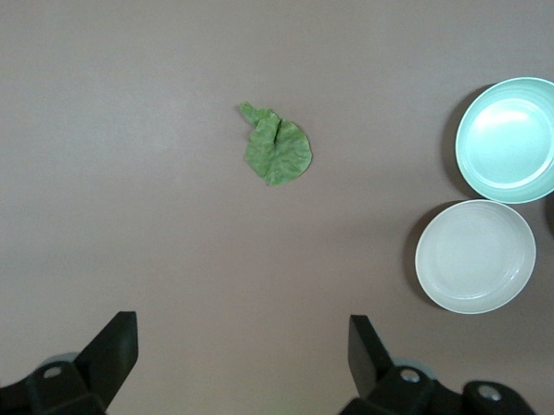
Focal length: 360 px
In the image from the wrist camera, what shift lines the gripper up on the leaf at column 278, row 151? I need it in m. Right: 0.030 metres, up: 0.099 metres
Distance of the leaf at column 278, row 151 from the lens? I need it in m. 0.591 metres
